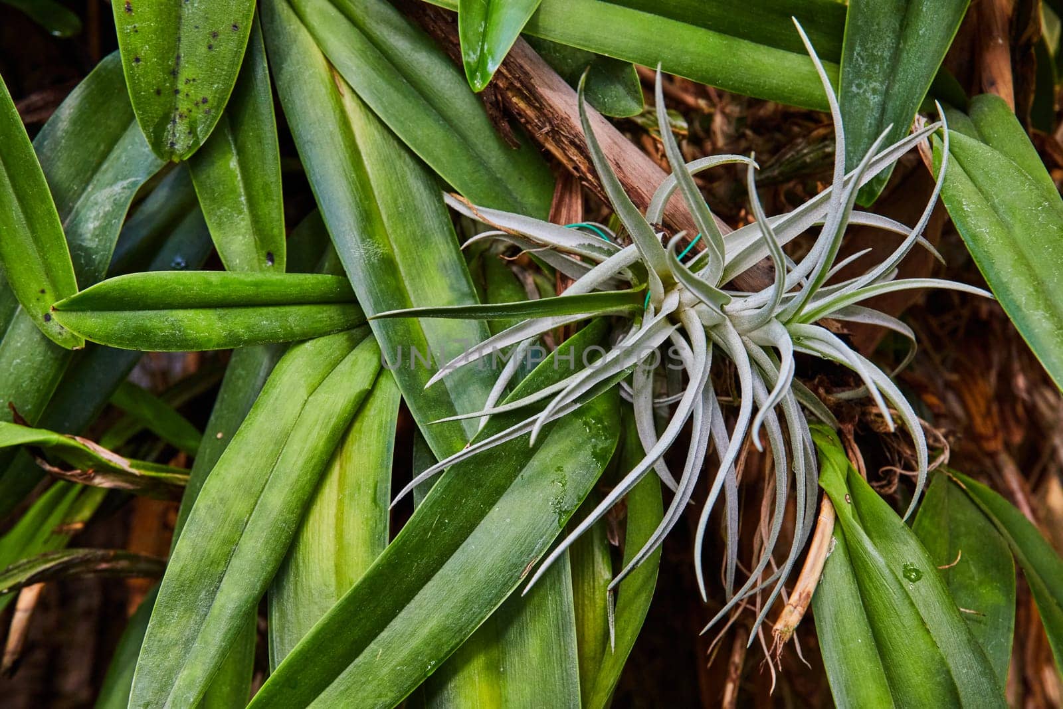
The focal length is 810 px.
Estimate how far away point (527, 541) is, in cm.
26.2
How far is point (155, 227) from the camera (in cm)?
35.6
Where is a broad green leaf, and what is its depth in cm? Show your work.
Pixel: (208, 309)
Edge pixels: (53, 313), (355, 305)
Size in the image = sqrt((355 - 53)**2 + (313 - 305)**2) = 302 px
Actual size ~ 10.5 cm
Depth = focal length * actual size / size in the image = 810 * 10.5 / 302 = 28.2 cm
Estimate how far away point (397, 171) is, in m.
0.319
